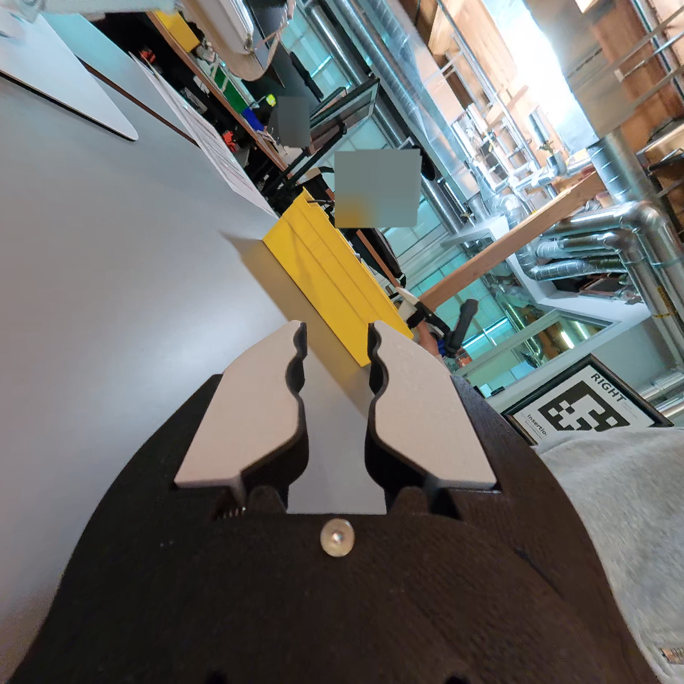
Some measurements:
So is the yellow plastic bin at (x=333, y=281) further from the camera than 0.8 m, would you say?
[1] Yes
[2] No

[2]

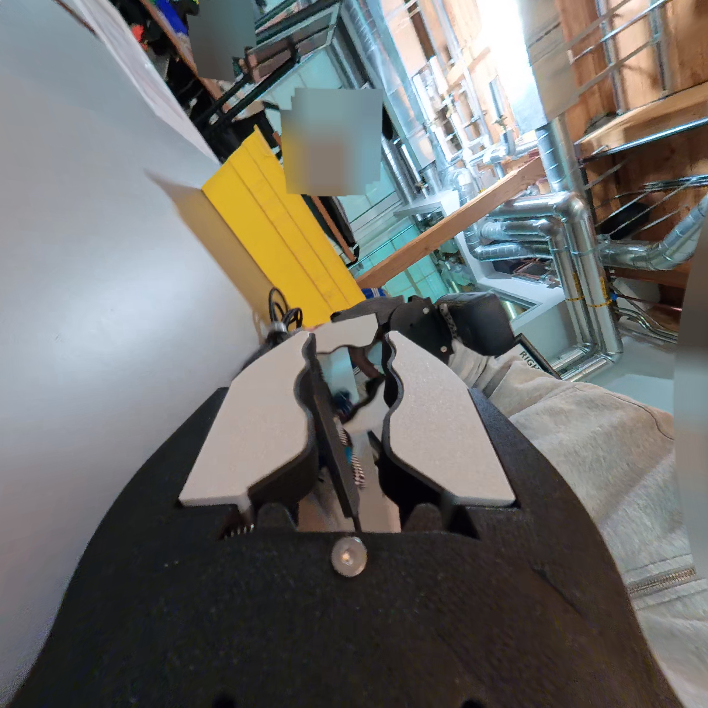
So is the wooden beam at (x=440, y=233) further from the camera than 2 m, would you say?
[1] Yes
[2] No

[1]

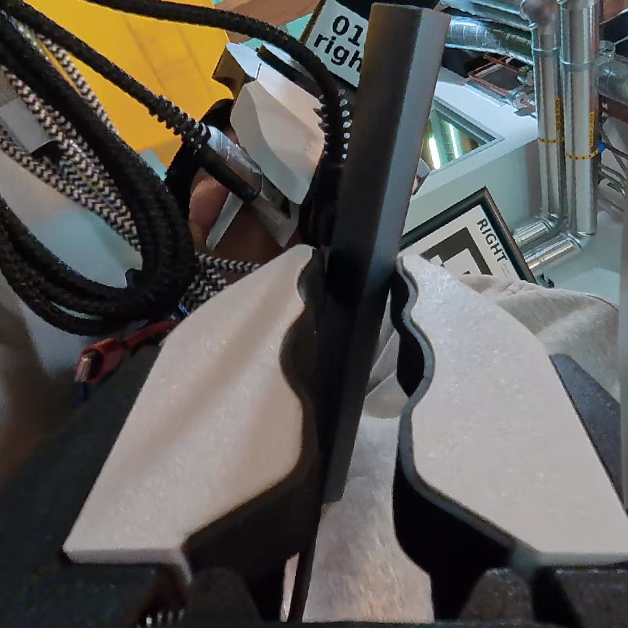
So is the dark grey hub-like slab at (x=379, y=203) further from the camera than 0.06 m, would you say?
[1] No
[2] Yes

[2]

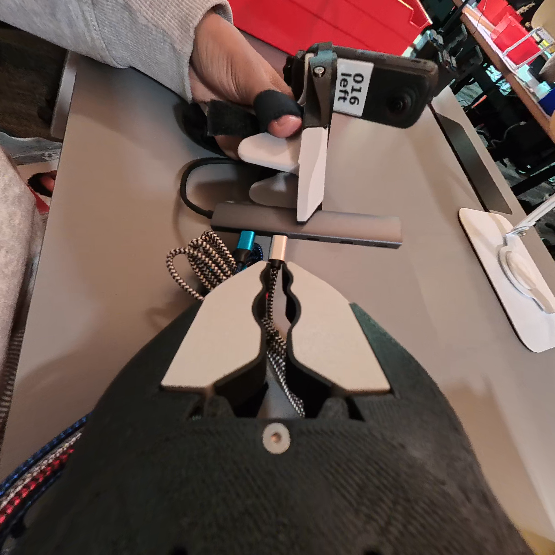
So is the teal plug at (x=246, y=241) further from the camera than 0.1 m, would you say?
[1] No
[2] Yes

[2]

